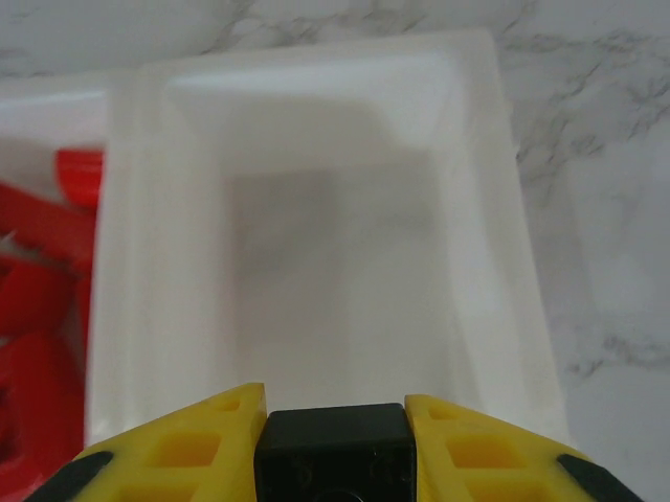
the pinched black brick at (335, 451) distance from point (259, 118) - 12.6 cm
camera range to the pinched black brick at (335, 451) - 7.3 cm
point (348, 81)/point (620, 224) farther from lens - point (620, 224)
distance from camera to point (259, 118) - 15.9 cm
